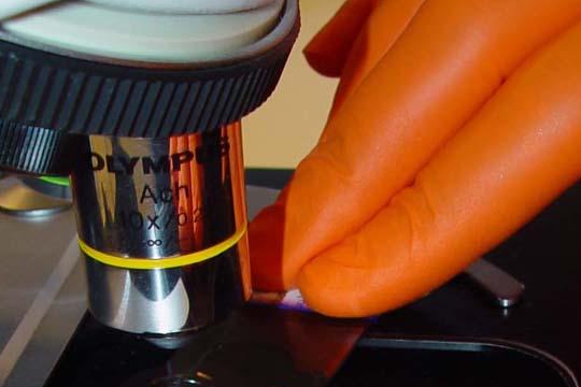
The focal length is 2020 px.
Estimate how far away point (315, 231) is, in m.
0.347
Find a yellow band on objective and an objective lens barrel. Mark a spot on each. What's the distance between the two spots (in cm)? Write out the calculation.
Yellow band on objective: pixel (163, 261), depth: about 28.8 cm
Objective lens barrel: pixel (164, 229), depth: about 28.5 cm
Offset in the image plane: about 0.4 cm
Depth offset = 28.8 - 28.5 = 0.3 cm
Straight-line distance = sqrt(offset in the image plane^2 + depth offset^2) = sqrt(0.4^2 + 0.3^2) = 0.5 cm
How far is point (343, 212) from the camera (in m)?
0.348
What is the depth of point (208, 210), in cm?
28.8
